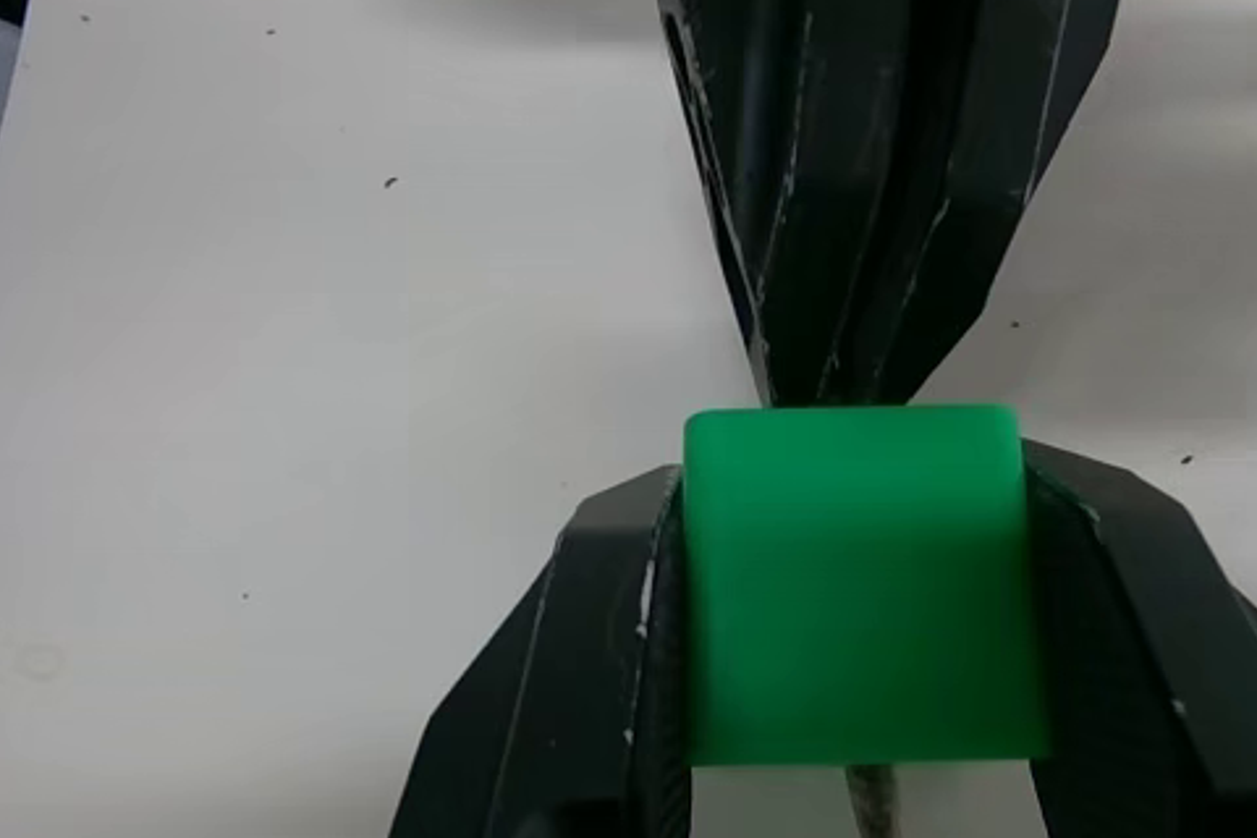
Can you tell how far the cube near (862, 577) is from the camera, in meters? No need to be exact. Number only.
0.08
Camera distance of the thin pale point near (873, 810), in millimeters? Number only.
86
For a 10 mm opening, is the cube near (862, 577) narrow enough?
no
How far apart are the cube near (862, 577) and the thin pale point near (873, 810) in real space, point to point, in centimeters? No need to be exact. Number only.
2
